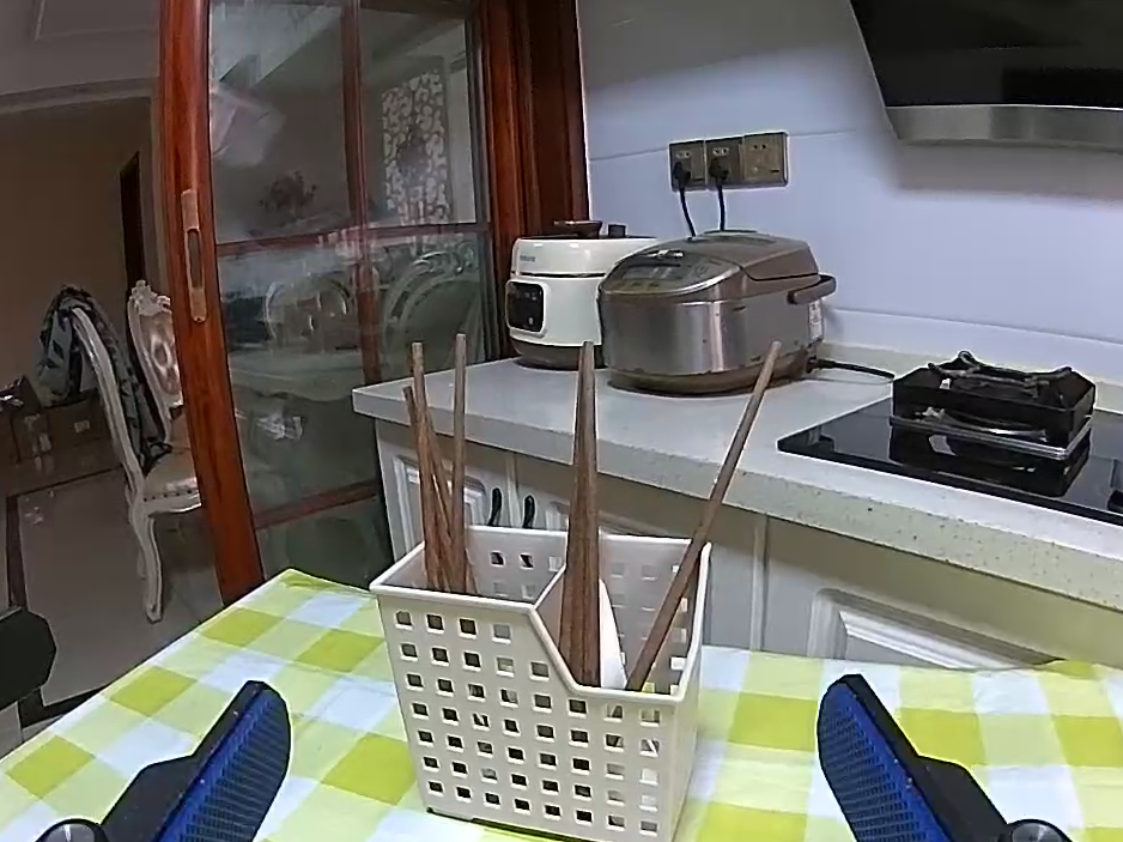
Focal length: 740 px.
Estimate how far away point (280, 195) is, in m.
1.198
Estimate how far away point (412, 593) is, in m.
0.332
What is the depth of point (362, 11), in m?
1.196
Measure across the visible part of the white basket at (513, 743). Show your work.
Real span ≈ 16.0 cm
Edges: (520, 827), (543, 531)
Span in pixels = √((543 - 520)² + (827 - 531)²) = 297 px
